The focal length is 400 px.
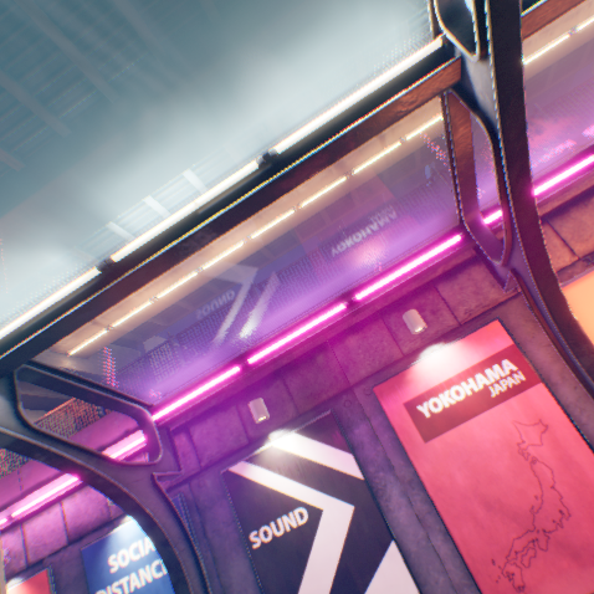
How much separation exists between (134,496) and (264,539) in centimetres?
256

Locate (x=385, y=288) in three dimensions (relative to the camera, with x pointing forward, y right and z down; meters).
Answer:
(7.13, 1.63, -0.12)

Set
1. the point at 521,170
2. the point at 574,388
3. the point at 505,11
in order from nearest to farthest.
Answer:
the point at 505,11 < the point at 521,170 < the point at 574,388

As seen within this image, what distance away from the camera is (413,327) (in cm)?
724

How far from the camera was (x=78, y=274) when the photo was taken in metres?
17.4

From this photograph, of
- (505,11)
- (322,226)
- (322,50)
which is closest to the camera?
(505,11)

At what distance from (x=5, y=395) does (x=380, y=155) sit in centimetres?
1464

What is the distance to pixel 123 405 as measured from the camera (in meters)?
7.46

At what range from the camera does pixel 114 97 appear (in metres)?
12.2

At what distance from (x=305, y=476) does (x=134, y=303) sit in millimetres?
12954

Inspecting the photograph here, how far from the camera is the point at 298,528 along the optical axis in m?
7.00

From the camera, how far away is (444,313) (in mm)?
7511

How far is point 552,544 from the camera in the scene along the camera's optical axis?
5.53 m

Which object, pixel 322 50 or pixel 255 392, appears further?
pixel 322 50

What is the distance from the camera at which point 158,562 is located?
7753mm

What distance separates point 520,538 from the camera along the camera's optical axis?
5713 millimetres

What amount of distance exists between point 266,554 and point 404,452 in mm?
3204

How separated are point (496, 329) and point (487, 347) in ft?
1.19

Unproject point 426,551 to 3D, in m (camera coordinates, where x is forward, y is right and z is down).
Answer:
(6.24, 2.23, 4.35)

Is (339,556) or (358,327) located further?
(358,327)

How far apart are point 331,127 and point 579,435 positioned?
6.05 meters

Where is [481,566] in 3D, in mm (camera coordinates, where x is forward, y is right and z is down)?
(5769, 2970, 4323)
